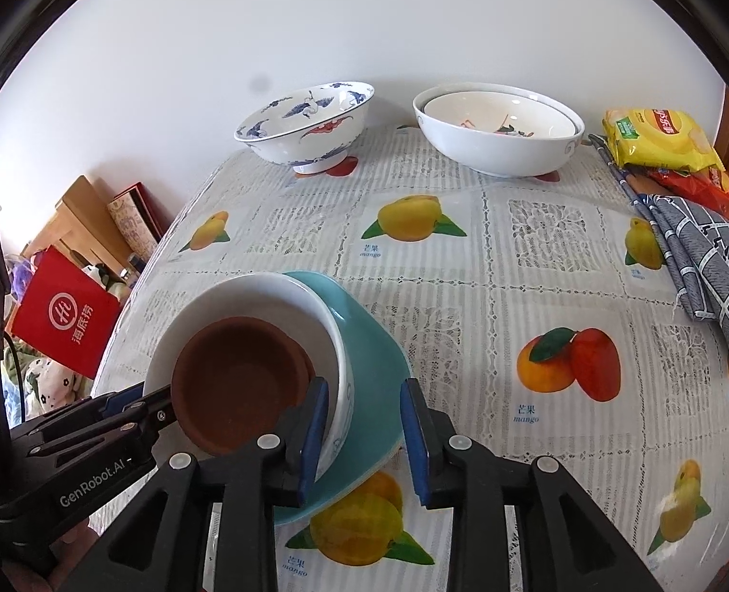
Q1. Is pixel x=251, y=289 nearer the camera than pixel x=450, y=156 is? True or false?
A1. true

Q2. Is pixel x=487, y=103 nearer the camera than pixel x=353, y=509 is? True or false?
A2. false

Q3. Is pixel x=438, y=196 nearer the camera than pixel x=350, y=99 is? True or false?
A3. true

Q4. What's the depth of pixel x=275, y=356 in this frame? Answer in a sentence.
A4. The range from the camera to pixel x=275, y=356 is 13.9 cm.

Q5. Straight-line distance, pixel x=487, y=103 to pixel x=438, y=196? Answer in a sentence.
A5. The Euclidean distance from pixel x=487, y=103 to pixel x=438, y=196 measures 19.5 cm.

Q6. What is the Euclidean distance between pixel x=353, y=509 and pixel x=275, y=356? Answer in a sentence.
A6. Between pixel x=353, y=509 and pixel x=275, y=356, the distance is 10.2 cm.

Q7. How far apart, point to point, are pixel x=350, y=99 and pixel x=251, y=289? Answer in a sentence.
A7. The real-world distance between pixel x=350, y=99 and pixel x=251, y=289 is approximately 33.3 cm.

